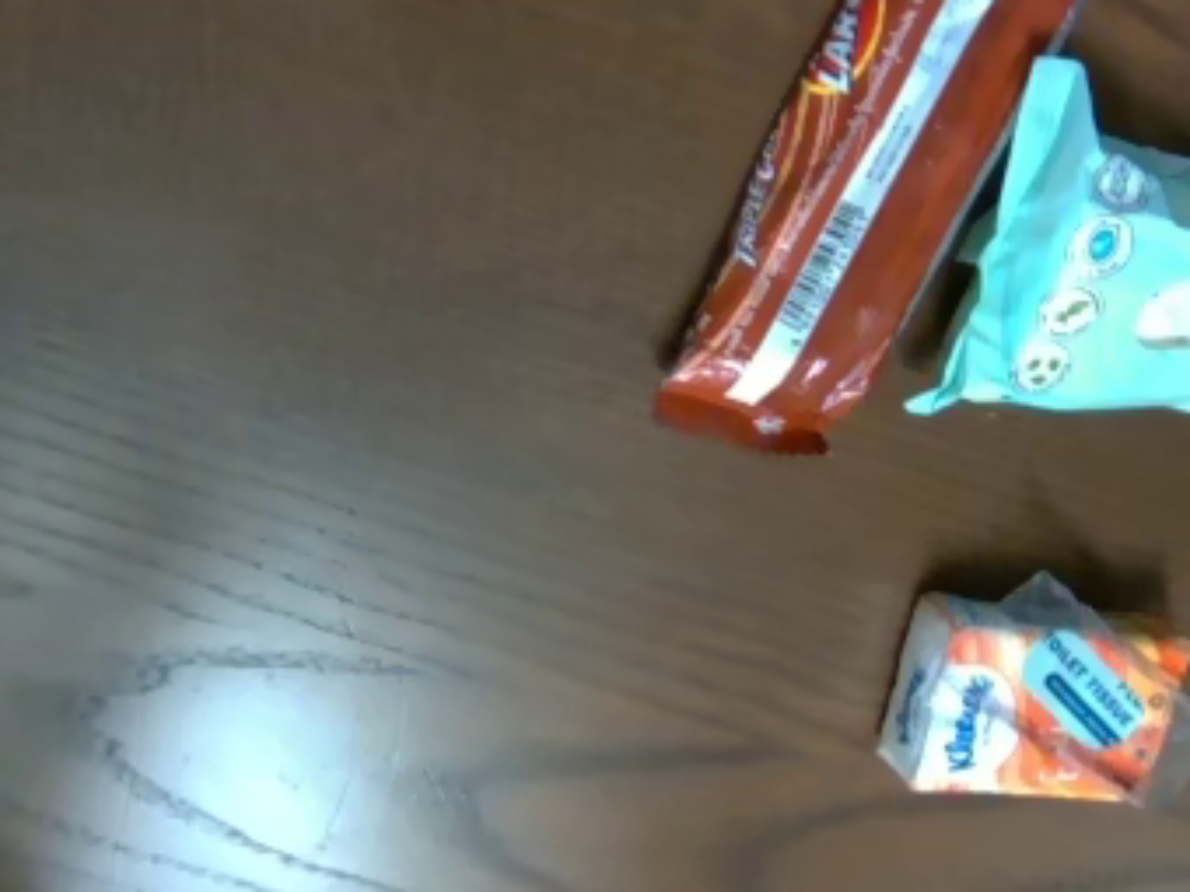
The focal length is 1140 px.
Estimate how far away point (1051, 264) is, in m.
0.26
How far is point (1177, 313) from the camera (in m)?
0.26
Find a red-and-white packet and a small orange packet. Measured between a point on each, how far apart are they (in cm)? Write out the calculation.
Red-and-white packet: pixel (897, 113), depth ≈ 25.5 cm
Small orange packet: pixel (1037, 708), depth ≈ 31.4 cm
Difference in the image plane ≈ 15.2 cm
Depth difference = 31.4 - 25.5 = 5.9 cm
Distance = √(difference in the image plane² + depth difference²) = √(15.2² + 5.9²) = 16.3 cm
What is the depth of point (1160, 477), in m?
0.33
